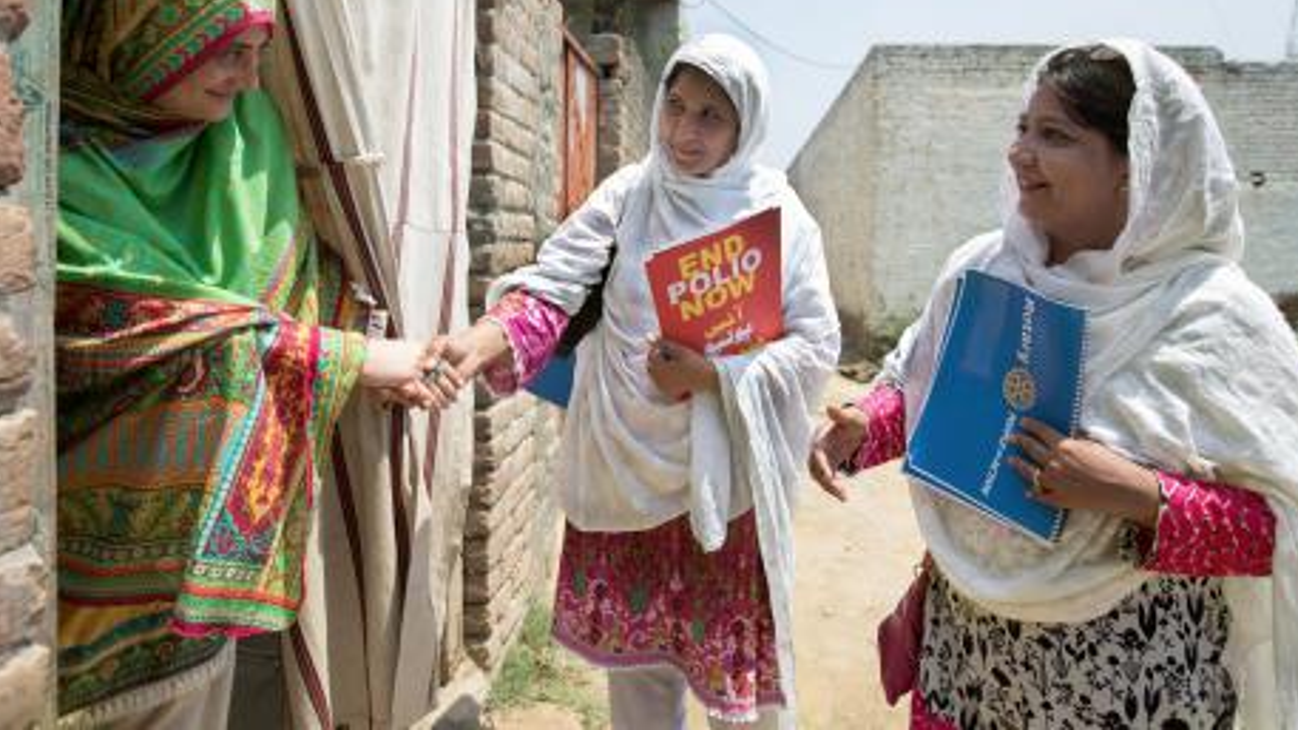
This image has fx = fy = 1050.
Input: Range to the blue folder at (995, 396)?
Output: 129.1 centimetres
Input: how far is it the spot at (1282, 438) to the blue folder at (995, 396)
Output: 30.6 centimetres
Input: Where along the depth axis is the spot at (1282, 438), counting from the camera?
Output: 116.2 centimetres
